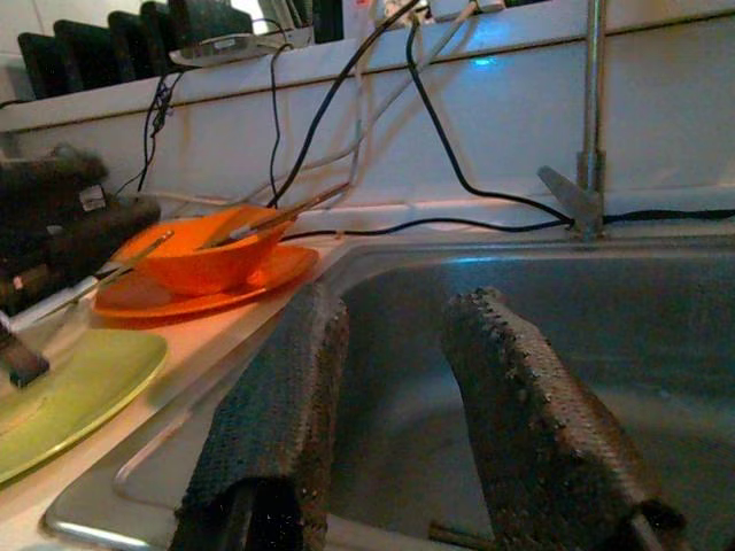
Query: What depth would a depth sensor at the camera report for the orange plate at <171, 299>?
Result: roughly 18.0 inches
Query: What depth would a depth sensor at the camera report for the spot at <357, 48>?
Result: roughly 20.4 inches
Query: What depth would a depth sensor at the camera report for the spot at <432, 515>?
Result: roughly 15.2 inches
